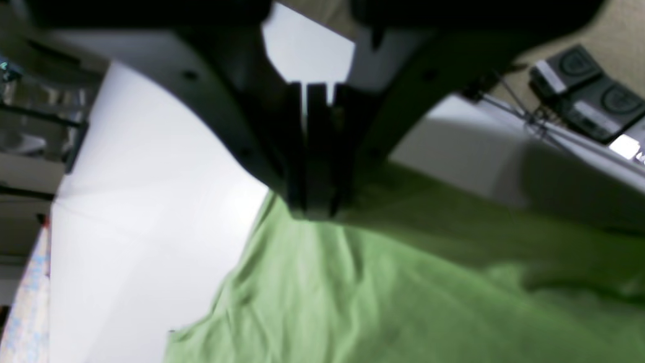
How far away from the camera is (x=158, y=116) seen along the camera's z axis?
1.676 feet

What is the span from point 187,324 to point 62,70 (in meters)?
2.591

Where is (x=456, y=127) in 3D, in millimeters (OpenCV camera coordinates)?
(75, -30, 188)

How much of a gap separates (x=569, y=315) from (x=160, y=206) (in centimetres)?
43.1

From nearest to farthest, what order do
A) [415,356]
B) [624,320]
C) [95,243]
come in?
[624,320], [415,356], [95,243]

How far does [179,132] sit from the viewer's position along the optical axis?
44.3 centimetres

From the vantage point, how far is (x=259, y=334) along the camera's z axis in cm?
25.8

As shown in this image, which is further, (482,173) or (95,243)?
(95,243)

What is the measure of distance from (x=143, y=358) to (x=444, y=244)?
0.380m

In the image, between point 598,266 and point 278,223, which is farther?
point 278,223

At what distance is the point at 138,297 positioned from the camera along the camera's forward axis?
42.3 cm

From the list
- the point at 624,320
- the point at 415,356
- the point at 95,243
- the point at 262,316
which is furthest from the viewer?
the point at 95,243

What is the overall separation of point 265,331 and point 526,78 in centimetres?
89.7

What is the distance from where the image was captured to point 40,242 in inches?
38.09

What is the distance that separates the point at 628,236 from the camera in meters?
0.132

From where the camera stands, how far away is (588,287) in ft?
0.455

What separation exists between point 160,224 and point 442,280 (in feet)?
1.210

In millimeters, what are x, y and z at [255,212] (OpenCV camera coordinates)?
(-60, 28, 294)

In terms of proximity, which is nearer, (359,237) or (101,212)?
(359,237)

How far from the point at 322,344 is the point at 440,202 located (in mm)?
117

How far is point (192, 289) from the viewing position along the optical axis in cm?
34.0

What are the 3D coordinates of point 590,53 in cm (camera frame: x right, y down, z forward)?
(59.7, -28.6, 76.1)

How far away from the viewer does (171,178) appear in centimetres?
42.9
